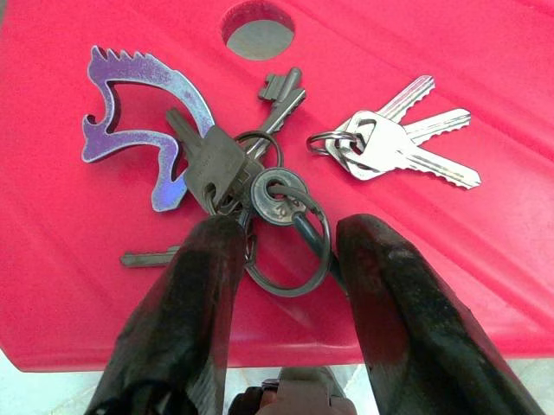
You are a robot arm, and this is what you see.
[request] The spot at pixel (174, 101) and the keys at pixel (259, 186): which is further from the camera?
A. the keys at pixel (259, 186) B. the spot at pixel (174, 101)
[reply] B. the spot at pixel (174, 101)
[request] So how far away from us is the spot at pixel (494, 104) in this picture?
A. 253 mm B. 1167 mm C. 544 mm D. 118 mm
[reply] D. 118 mm
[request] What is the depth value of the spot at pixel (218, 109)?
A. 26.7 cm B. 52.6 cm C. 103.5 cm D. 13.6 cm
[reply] D. 13.6 cm
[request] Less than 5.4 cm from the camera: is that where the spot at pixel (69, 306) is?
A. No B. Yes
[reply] A. No
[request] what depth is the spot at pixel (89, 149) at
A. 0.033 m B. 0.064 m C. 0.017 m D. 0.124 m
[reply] D. 0.124 m
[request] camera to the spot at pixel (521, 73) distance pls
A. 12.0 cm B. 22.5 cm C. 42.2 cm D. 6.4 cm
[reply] A. 12.0 cm
